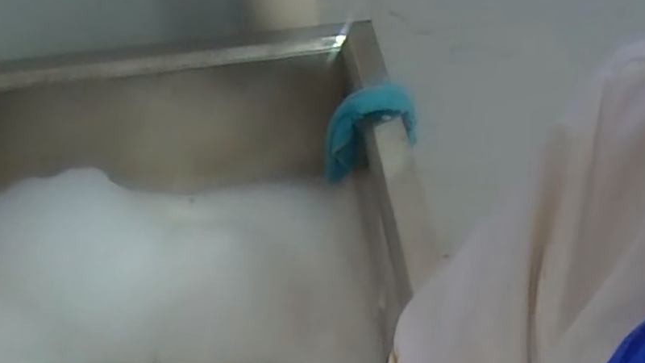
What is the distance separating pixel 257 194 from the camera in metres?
1.050

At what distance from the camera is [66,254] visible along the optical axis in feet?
3.086

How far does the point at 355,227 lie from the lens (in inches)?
40.89

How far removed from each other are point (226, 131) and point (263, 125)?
0.063m

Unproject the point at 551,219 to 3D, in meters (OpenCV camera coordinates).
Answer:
(0.093, 0.015, 0.244)

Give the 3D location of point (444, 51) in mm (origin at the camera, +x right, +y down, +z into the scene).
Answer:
(262, -279, 1314)

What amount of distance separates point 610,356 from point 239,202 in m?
0.851

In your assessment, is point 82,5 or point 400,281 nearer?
point 400,281

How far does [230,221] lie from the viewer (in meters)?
1.029

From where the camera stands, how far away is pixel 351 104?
77.4 cm

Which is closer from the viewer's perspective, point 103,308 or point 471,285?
point 471,285

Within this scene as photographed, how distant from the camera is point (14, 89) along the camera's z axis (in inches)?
35.83

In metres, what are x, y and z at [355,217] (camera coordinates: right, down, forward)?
(0.058, 0.062, 1.049)

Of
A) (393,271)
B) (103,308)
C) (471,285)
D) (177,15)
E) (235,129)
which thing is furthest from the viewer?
(177,15)

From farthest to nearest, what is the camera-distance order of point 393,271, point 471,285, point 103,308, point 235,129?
1. point 235,129
2. point 103,308
3. point 393,271
4. point 471,285

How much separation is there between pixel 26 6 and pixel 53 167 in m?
0.505

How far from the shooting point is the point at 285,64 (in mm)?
936

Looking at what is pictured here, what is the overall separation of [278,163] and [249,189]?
4.08 inches

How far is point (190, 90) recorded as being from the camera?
954mm

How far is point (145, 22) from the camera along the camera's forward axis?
1360mm

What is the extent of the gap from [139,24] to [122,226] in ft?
1.885

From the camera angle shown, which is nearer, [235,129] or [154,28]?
[235,129]

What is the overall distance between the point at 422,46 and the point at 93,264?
30.05 inches
